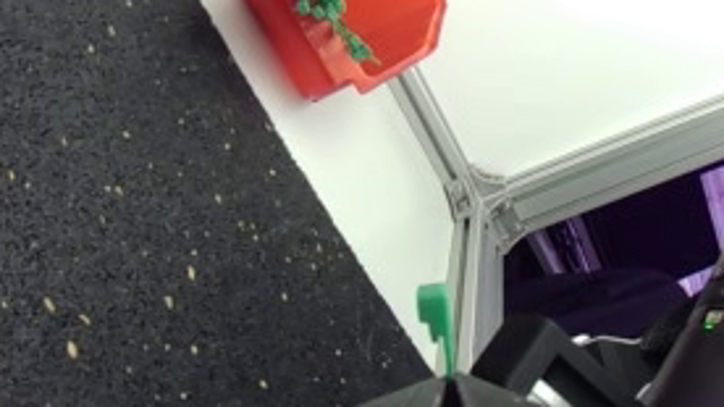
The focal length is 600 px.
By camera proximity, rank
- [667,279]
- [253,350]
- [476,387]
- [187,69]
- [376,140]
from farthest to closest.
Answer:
[667,279], [376,140], [187,69], [253,350], [476,387]

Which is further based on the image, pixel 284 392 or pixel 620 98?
pixel 620 98

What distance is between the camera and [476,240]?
2.418 feet

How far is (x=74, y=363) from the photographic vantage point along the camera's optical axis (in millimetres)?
213

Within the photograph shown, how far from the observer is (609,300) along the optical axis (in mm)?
1014

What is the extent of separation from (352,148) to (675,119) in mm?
458

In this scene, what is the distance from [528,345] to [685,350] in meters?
0.067

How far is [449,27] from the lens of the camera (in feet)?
2.484

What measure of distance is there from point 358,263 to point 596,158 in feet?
1.460

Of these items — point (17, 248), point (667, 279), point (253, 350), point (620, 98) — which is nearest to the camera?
point (17, 248)

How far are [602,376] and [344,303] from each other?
0.304 metres

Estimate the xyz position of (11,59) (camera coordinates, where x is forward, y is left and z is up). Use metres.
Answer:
(0.234, 0.162, 0.066)

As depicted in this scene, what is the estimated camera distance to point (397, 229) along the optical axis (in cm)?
61.5

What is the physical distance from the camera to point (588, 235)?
6.462 feet

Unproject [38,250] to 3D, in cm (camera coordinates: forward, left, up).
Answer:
(21.8, 13.3, -1.8)

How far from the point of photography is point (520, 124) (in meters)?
0.800

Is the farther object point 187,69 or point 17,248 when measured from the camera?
point 187,69

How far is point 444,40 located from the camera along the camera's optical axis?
76.7 cm

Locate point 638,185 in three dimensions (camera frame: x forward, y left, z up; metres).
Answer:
(0.764, -0.383, 0.028)

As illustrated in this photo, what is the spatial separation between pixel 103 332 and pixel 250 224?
0.142 metres

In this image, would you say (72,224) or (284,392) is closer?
(72,224)

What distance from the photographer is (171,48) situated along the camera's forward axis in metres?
0.352

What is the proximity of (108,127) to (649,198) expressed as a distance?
1.874m
